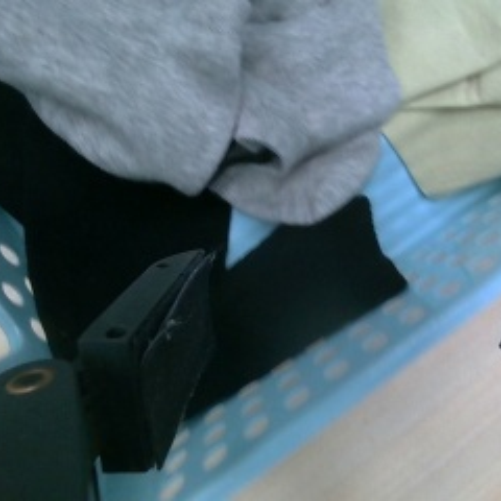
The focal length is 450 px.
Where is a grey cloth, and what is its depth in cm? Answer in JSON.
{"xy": [157, 78], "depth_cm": 14.4}
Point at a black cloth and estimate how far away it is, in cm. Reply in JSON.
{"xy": [105, 224], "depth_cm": 18.1}
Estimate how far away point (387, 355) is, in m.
0.131
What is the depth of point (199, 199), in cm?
19.4
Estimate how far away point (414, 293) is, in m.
0.162
